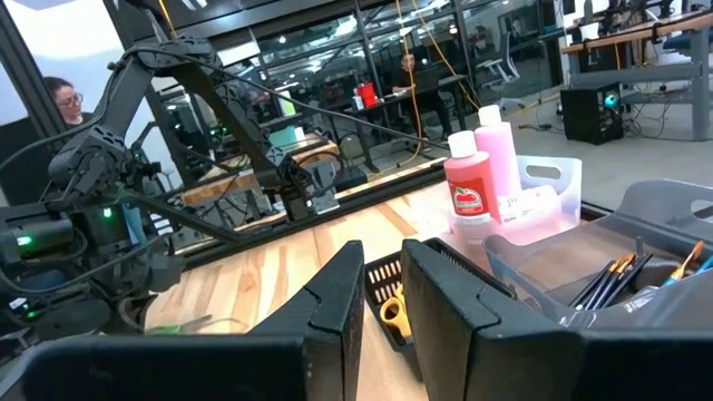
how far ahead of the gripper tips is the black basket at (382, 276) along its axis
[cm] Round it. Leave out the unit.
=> 27
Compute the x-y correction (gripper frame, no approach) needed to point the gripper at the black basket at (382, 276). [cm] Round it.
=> 2 to the right, 17 down
